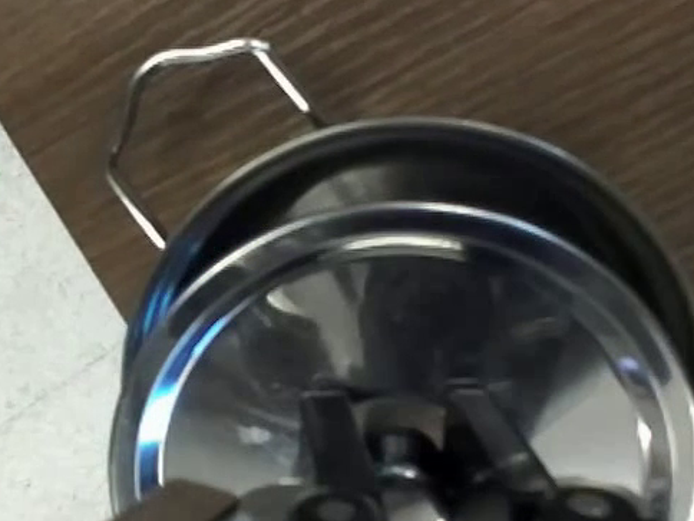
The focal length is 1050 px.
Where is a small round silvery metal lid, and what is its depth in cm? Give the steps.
Pixel: (392, 297)
Endpoints: (140, 350), (683, 373)
Size in the image = √((683 - 140)² + (373 - 350)²) = 543 px
Physical size ≈ 8.9 cm
Distance from the camera = focal length × physical size / size in the image = 1050 × 8.9 / 543 = 17.2 cm
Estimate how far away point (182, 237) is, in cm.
18.2
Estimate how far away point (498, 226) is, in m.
0.17
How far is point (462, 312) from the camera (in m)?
0.17
